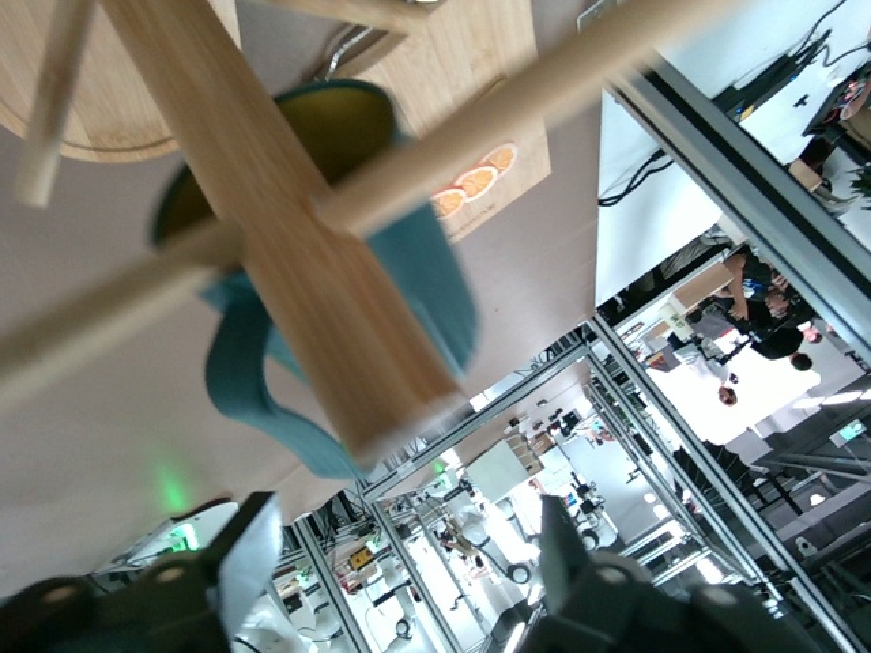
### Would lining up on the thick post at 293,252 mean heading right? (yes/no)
no

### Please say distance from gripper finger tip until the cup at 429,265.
84mm

